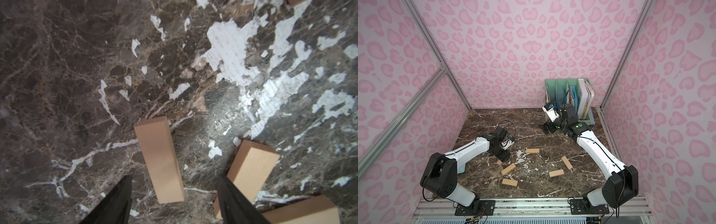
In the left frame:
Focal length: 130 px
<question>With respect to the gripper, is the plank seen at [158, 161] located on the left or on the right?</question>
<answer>Confirmed: left.</answer>
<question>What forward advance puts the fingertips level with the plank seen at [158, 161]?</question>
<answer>Approx. 0.025 m.</answer>
